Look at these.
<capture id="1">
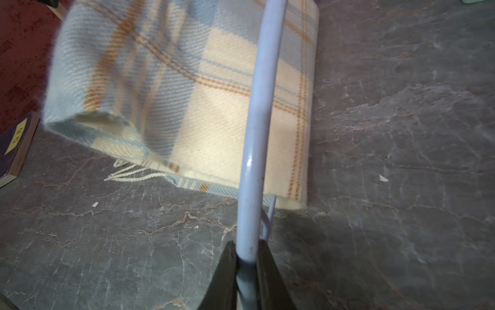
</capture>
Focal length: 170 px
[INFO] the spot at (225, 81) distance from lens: 139 millimetres
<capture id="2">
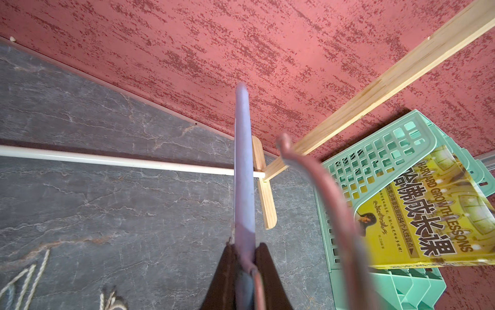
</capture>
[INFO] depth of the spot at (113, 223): 259 millimetres
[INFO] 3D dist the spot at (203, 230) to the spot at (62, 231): 191 millimetres
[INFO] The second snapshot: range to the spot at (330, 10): 252 millimetres
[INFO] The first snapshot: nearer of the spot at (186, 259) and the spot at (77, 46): the spot at (77, 46)
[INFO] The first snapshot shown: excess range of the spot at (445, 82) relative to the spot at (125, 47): 55 millimetres
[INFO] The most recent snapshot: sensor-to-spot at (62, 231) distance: 230 millimetres
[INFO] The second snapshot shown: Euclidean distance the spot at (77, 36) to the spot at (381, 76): 496 millimetres
